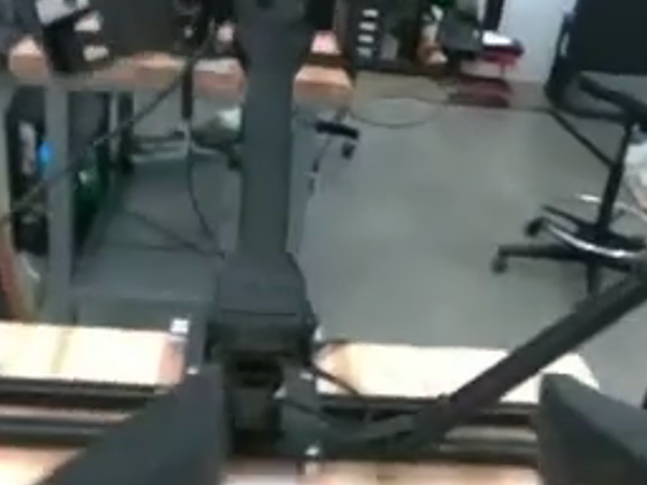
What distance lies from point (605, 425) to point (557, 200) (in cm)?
386.6

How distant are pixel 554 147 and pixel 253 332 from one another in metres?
4.122

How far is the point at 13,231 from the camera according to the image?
8.444ft

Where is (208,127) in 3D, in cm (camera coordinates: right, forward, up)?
(-44.4, 315.5, 44.0)

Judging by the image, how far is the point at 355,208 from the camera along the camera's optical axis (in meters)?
3.507

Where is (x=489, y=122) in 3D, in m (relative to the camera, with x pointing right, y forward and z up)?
(0.957, 4.798, 0.693)

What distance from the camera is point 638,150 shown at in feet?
12.056

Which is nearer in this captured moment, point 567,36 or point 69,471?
point 69,471

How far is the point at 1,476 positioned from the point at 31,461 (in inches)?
1.06

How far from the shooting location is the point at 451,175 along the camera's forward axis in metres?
3.970

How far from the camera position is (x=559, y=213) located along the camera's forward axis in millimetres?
3475

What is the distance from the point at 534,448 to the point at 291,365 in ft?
0.742

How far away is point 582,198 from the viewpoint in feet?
12.698

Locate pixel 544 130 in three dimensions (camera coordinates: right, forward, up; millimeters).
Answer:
(1264, 4742, 642)

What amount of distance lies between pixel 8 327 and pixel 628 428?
2.662 feet

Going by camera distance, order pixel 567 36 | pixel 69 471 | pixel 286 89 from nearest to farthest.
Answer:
pixel 69 471
pixel 286 89
pixel 567 36

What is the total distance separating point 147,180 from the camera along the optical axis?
2751 mm

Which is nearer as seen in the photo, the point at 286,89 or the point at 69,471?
the point at 69,471

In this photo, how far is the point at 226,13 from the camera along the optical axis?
1.044ft

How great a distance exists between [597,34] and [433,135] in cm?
106.6

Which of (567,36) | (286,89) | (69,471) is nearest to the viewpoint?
(69,471)

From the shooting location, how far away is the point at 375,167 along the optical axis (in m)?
3.936
